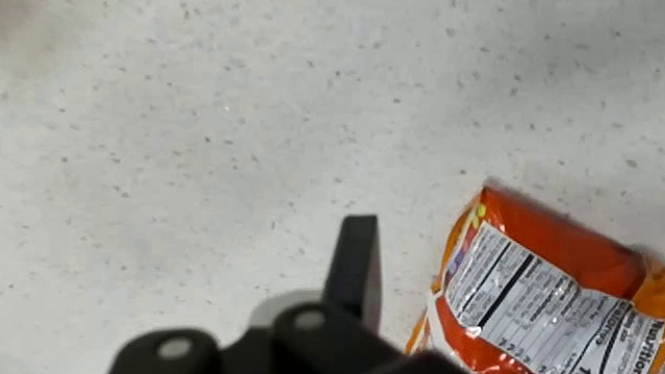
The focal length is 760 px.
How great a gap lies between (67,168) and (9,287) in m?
0.10

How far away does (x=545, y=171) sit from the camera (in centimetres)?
27.6

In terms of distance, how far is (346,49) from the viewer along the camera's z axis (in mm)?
255

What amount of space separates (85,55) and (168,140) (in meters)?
0.04

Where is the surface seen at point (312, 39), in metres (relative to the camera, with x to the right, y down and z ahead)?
(-0.006, -0.049, 0.254)

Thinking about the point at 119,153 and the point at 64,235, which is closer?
the point at 119,153

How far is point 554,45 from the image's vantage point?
9.34 inches

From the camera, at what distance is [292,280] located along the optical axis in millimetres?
351

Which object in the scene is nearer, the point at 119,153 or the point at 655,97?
the point at 655,97

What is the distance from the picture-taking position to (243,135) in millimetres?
292

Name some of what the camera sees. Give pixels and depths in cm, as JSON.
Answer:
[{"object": "white speckled countertop", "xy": [206, 100], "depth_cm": 28.3}, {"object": "crinkly orange-and-red foil snack packet", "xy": [550, 309], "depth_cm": 27.9}]

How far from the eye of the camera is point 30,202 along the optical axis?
0.34 metres

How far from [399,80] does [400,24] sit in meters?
0.02

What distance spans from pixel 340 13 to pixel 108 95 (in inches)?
3.81

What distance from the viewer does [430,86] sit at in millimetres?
259

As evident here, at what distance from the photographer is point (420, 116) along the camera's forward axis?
26.8 centimetres

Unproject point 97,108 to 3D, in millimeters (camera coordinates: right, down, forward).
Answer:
(-85, -29, 295)

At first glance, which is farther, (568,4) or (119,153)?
(119,153)
